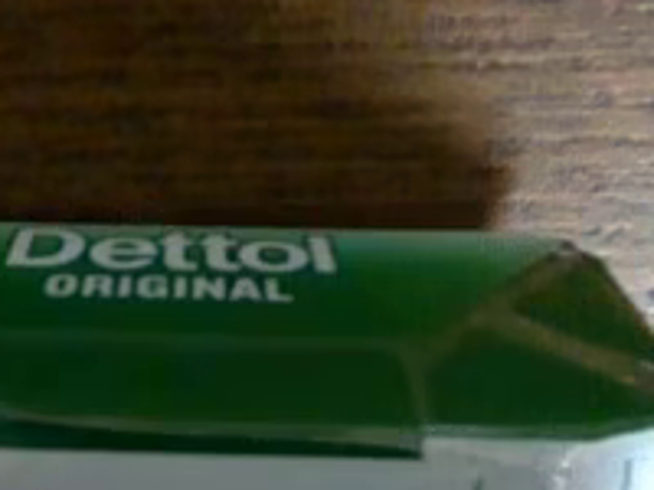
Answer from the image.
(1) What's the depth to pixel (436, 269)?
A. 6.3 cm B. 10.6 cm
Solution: A
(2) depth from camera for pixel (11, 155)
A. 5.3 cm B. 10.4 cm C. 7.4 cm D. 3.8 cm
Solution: C
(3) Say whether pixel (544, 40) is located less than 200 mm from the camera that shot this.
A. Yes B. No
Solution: A
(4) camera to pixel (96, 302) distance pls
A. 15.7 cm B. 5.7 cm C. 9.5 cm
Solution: B
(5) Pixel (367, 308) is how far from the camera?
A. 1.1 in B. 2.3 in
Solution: B
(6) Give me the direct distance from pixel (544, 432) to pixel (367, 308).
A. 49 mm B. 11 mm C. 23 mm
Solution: B
